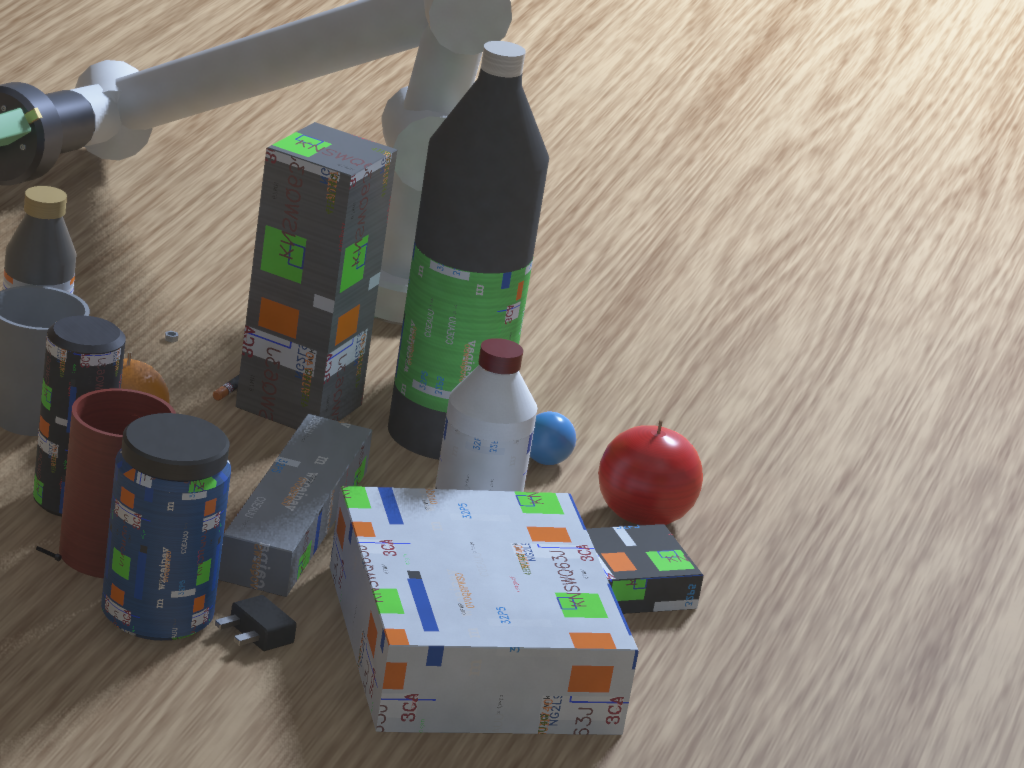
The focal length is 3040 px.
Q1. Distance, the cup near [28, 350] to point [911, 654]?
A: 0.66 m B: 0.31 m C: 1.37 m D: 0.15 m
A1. A: 0.66 m

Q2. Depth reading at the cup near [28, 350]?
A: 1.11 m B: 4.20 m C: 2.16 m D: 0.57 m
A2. C: 2.16 m

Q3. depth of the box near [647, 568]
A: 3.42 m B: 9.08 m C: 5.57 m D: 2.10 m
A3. D: 2.10 m

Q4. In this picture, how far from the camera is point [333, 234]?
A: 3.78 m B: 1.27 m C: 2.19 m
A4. C: 2.19 m

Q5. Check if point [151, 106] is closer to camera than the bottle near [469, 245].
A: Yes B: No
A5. B: No

